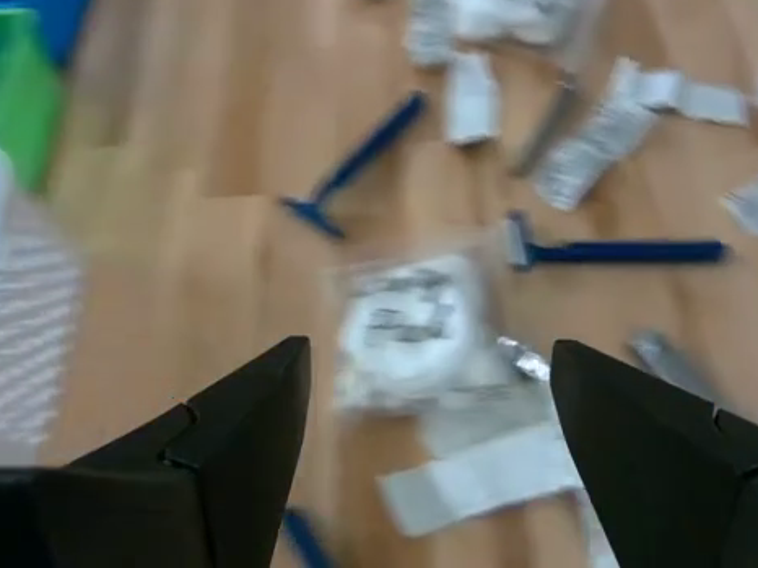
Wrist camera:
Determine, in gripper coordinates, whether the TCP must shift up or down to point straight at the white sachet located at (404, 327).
It's down in the gripper's frame.
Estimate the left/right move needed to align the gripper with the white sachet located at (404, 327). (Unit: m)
Approximately 0.002m to the left.
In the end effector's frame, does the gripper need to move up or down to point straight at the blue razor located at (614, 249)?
The gripper should go down.
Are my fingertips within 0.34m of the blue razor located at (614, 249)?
yes
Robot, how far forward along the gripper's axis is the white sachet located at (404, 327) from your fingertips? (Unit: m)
That'd be 0.120m.
